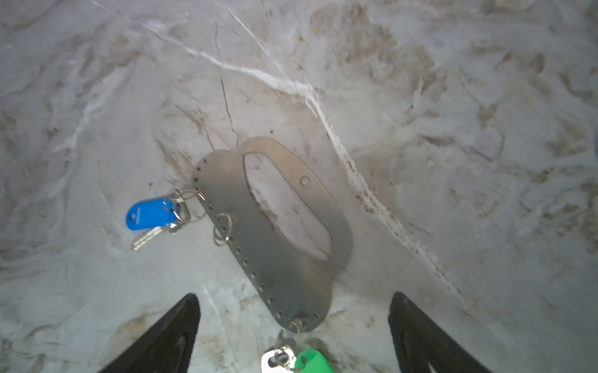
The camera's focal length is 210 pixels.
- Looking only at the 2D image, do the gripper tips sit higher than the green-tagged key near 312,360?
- yes
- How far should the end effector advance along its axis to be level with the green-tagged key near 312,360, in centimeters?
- 0.9 centimeters
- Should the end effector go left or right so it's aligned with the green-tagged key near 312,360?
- right
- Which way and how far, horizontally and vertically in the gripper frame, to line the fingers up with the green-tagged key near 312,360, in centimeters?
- right: 1.3 centimeters and down: 6.3 centimeters
